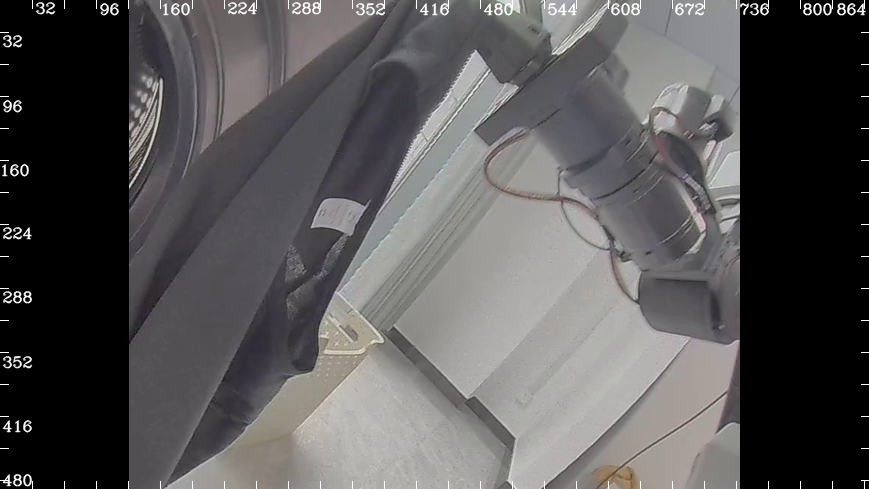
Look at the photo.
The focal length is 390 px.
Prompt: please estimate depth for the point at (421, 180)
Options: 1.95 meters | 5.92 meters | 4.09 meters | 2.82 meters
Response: 1.95 meters

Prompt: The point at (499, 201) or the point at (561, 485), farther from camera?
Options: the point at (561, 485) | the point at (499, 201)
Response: the point at (499, 201)

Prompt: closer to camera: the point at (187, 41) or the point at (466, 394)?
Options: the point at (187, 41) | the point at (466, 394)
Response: the point at (187, 41)

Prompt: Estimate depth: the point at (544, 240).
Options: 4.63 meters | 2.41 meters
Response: 2.41 meters

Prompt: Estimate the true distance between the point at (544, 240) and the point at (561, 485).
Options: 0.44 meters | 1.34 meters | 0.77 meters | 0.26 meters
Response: 1.34 meters

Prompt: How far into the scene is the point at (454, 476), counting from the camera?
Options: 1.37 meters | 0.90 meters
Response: 1.37 meters

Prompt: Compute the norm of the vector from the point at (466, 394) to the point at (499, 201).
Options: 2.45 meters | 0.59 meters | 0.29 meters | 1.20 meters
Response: 1.20 meters

